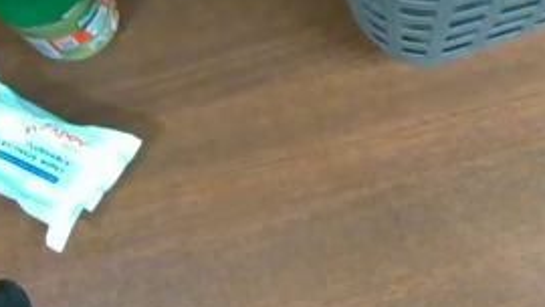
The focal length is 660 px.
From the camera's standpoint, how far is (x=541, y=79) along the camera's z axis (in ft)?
1.478

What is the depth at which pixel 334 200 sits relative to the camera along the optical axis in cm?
45.2

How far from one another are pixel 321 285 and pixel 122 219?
0.143m

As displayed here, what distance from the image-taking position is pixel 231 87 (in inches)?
19.21

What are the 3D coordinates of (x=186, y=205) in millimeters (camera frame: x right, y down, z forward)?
(-56, 34, 469)

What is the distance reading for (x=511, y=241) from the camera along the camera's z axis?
425 mm

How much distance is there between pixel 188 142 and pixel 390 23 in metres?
0.177

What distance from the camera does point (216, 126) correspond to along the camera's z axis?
48.1cm

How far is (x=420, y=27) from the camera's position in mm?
384

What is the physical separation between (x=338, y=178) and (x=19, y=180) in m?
0.205

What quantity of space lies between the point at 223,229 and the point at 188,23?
159 millimetres

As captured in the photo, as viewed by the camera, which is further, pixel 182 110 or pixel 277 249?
pixel 182 110

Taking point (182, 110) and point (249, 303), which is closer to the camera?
point (249, 303)

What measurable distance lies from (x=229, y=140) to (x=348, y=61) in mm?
102

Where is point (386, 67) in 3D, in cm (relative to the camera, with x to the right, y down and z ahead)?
(8.4, -6.3, 47.2)

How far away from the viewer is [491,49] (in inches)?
18.24

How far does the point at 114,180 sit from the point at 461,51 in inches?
9.92

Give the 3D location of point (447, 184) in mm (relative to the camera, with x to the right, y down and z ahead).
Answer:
(120, 22, 442)

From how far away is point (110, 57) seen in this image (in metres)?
0.510

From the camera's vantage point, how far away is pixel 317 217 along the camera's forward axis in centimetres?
45.1

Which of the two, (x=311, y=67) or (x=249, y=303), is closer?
(x=249, y=303)
